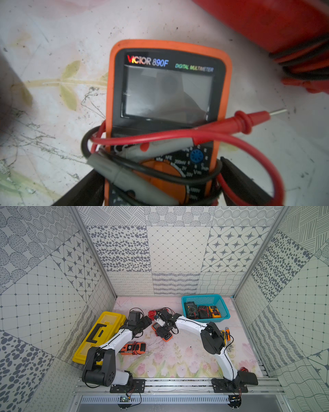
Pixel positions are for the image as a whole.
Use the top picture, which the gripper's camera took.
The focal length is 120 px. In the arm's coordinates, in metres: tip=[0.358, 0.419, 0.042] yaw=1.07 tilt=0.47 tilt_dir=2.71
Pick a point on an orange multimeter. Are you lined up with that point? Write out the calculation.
Orange multimeter: pixel (165, 53)
Going straight down, the gripper lands at: (163, 167)
Offset right in the image ~ 0.002 m
Offset up in the image ~ 0.077 m
Image right, in the arm's axes = (cos(yaw), sin(yaw)) = (cos(1.07), sin(1.07)) = (0.480, 0.877)
Image up, in the arm's axes = (-sin(yaw), cos(yaw)) = (-0.877, 0.480)
Move = offset right * image right + offset up * image up = 0.002 * (0.480, 0.877) + 0.077 * (-0.877, 0.480) = (-0.067, 0.039) m
New position = tip + move = (0.358, 0.419) + (-0.067, 0.039) = (0.291, 0.458) m
Distance to move = sqrt((-0.067)**2 + 0.039**2) = 0.078 m
Lined up (within 0.02 m)? 0.078 >= 0.02, so no
